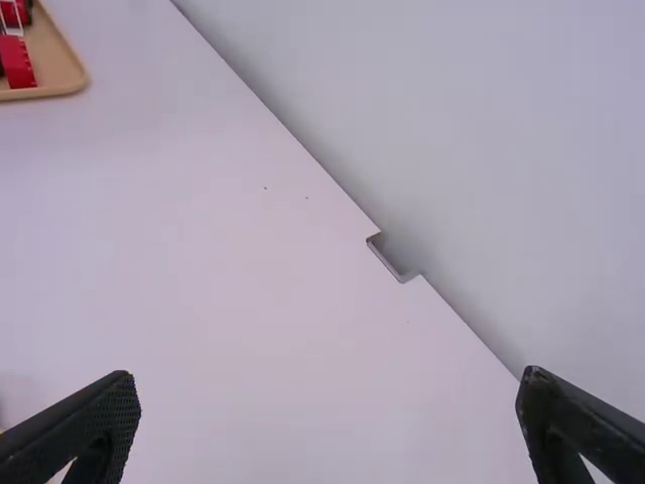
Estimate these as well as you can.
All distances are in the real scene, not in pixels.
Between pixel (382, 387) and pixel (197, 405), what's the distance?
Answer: 15.1 cm
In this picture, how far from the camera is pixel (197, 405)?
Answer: 28.6 cm
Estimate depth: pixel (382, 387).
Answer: 33.7 cm
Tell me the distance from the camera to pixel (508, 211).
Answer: 36.3 cm
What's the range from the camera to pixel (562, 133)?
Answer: 31.0 cm
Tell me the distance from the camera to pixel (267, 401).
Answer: 30.2 cm
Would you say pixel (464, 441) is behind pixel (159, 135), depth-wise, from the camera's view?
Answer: no
